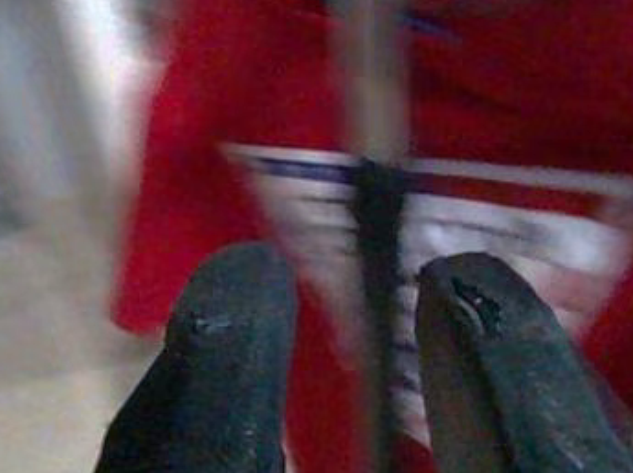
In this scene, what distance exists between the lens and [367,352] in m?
0.335

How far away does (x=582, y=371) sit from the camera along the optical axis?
0.070 meters

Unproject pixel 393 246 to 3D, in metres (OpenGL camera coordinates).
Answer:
(0.030, -0.004, -0.292)

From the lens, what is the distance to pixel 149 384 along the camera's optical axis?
0.077 metres

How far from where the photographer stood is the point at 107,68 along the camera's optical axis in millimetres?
849

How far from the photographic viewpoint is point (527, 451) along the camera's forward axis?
6.3 centimetres

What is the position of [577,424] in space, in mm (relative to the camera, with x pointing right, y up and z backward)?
(22, -16, -64)

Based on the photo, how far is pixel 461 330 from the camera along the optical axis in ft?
0.252

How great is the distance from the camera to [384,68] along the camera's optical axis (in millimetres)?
247

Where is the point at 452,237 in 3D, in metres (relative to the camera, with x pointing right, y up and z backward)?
(0.065, 0.000, -0.362)

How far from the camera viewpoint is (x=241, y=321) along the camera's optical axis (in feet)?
0.258

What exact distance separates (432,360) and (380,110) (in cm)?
18.2

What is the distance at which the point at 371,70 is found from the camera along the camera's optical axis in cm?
24.7
